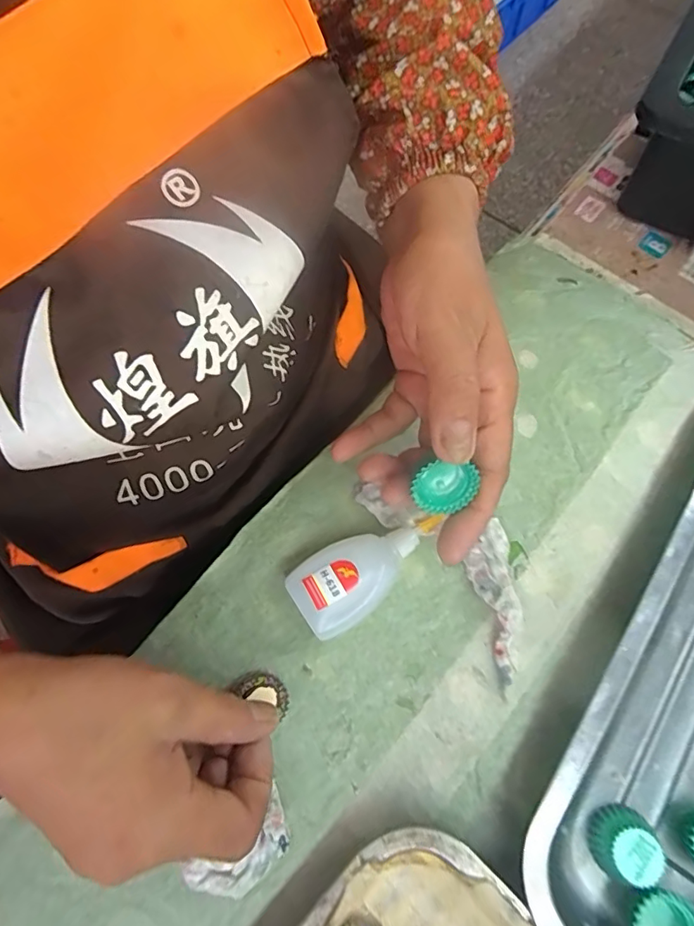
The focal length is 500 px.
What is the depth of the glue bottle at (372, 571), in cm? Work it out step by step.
Endpoints: (299, 613), (442, 518)
Real span ≈ 10.0 cm
Apparent span = √((442 - 299)² + (613 - 518)²) = 172 px
Distance from the camera = focal length × real span / apparent span = 500 × 10.0 / 172 = 29.1 cm
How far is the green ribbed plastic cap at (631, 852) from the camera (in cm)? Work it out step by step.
Endpoints: (626, 806), (627, 885)
Real span ≈ 3.9 cm
Apparent span = √((627 - 626)² + (885 - 806)²) = 79 px
Distance from the camera = focal length × real span / apparent span = 500 × 3.9 / 79 = 24.7 cm
